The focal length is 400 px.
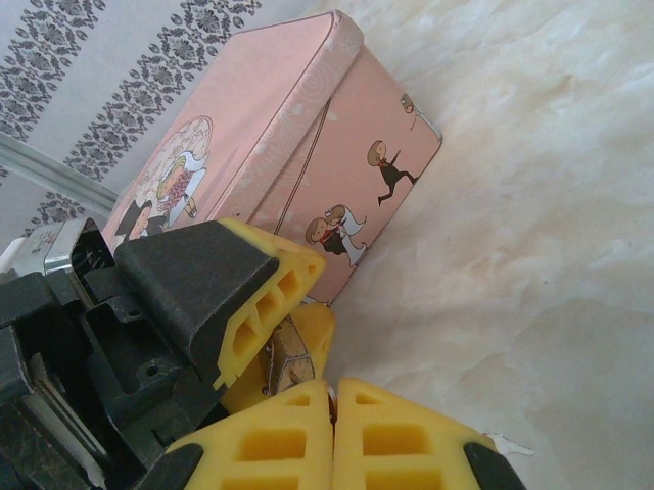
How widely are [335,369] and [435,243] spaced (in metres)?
0.078

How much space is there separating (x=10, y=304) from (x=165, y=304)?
0.116 feet

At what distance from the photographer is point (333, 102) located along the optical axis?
6.75 inches

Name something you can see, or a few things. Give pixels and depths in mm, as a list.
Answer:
- thin silvery key [330, 400]: 79 mm
- small brass padlock [289, 359]: 142 mm

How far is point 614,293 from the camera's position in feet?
0.424

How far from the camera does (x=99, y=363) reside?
0.331ft

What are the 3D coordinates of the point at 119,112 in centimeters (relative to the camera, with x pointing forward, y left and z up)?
(65.0, 34.0, 22.3)

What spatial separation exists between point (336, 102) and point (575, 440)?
149 mm

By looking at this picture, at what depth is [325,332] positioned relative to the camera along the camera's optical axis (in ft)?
0.529

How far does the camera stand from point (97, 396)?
0.097m

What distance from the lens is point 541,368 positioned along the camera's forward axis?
135mm

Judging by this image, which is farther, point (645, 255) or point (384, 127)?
point (384, 127)

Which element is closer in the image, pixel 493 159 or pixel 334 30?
pixel 334 30

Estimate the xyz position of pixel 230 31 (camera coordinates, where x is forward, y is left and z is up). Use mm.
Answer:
(529, 128, 290)

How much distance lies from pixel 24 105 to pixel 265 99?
68.0 centimetres

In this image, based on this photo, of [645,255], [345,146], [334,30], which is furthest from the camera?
[345,146]

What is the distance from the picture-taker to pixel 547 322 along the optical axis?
0.140 metres

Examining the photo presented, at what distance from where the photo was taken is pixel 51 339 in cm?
9.3
